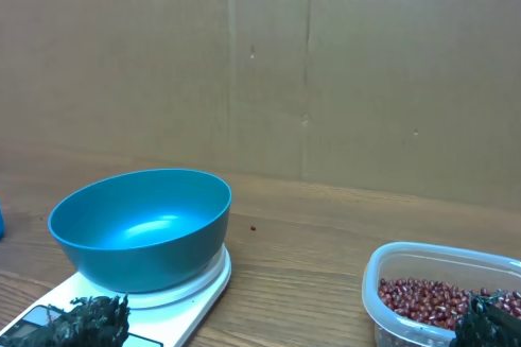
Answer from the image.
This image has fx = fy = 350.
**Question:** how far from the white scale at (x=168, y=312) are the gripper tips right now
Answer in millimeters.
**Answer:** My estimate: 258 mm.

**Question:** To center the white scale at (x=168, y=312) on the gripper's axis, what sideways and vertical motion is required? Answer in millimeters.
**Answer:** Move 118 mm left and 160 mm down.

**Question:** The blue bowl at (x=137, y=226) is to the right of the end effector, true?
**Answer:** no

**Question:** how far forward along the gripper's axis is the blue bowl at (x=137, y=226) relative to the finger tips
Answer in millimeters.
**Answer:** The blue bowl at (x=137, y=226) is 271 mm ahead.

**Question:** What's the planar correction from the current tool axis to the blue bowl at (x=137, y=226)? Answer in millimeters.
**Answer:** You'd move 186 mm left and 133 mm down.

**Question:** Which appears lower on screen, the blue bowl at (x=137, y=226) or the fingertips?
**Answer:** In the picture, the fingertips appear lower than the blue bowl at (x=137, y=226).

